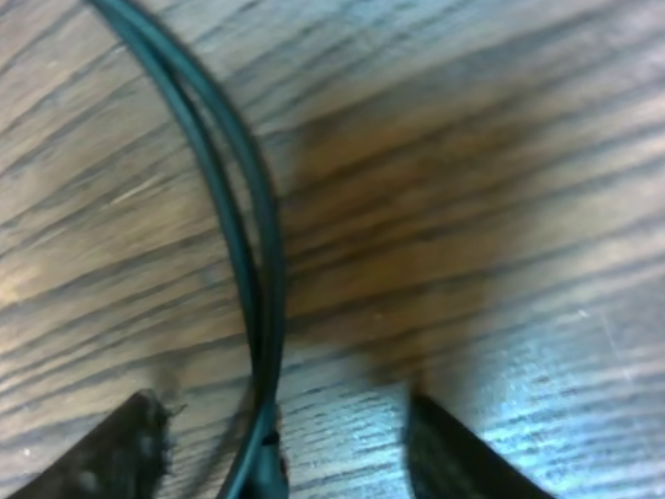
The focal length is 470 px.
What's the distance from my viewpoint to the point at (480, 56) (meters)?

Looks like 0.080 m.

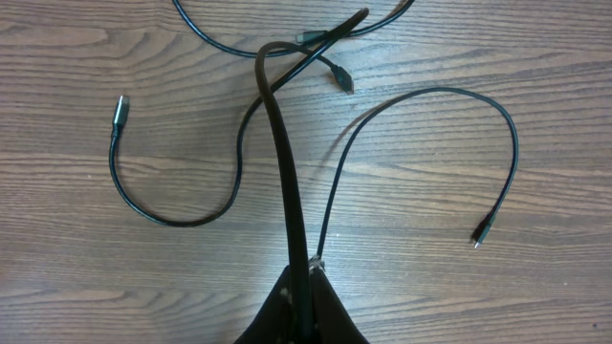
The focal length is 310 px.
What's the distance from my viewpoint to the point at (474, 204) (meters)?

Looks like 0.345 m.

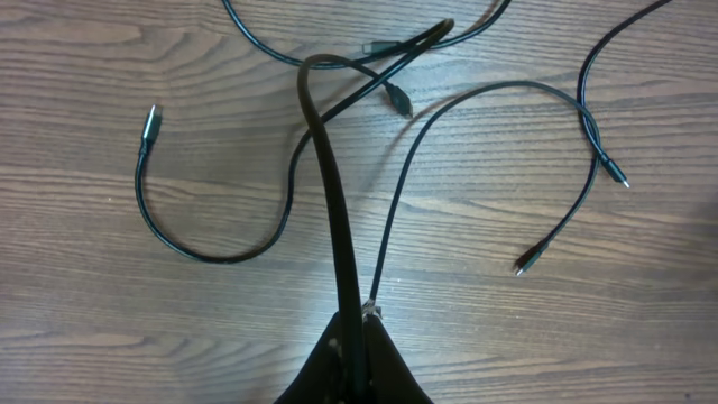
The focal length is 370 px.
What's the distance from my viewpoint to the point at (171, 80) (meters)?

Looks like 0.300 m.

